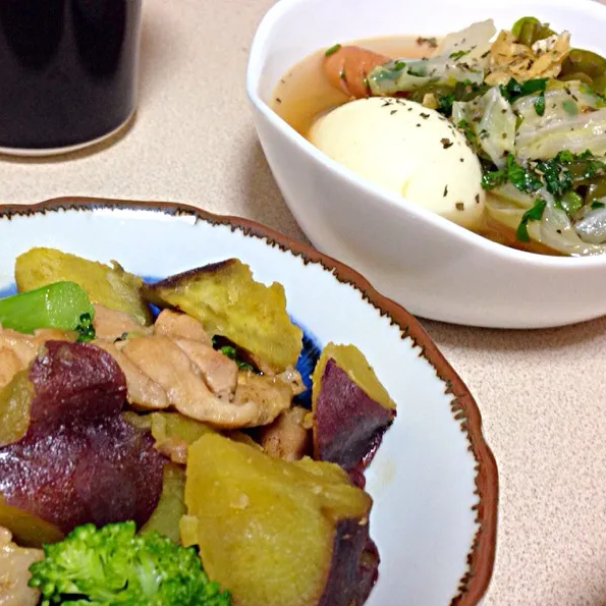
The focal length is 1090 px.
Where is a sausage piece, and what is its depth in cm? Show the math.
Position in the image: (351, 68)
Opposite edges: (327, 76), (387, 57)
Apparent size = √((387 − 327)² + (76 − 57)²) = 63 px
Real size ≈ 2.3 cm
Depth = focal length × real size / apparent size = 1090 × 2.3 / 63 = 39.8 cm
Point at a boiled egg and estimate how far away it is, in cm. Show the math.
Position in the image: (405, 154)
Opposite edges: (326, 113), (485, 197)
Apparent size = √((485 − 326)² + (197 − 113)²) = 180 px
Real size ≈ 5.4 cm
Depth = focal length × real size / apparent size = 1090 × 5.4 / 180 = 32.7 cm
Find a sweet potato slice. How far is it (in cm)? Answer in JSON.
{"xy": [46, 455], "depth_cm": 24.0}
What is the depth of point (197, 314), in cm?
28.7
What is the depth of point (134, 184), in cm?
38.5
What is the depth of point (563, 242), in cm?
32.9
